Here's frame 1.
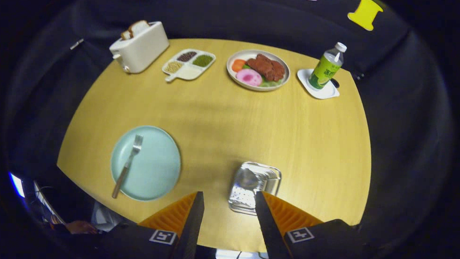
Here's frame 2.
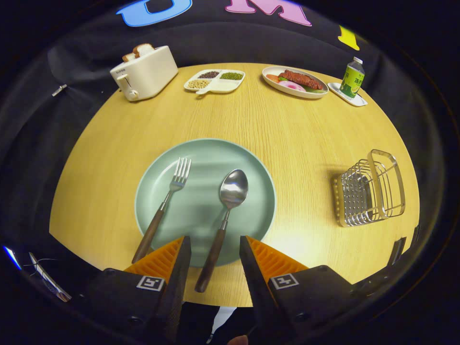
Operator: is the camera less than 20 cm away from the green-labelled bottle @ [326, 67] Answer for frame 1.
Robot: no
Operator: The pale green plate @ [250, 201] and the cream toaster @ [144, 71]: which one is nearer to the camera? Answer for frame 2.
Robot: the pale green plate
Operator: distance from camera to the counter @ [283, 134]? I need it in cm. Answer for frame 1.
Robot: approx. 37.0 cm
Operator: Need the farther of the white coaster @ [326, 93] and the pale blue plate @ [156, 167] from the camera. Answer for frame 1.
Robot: the white coaster
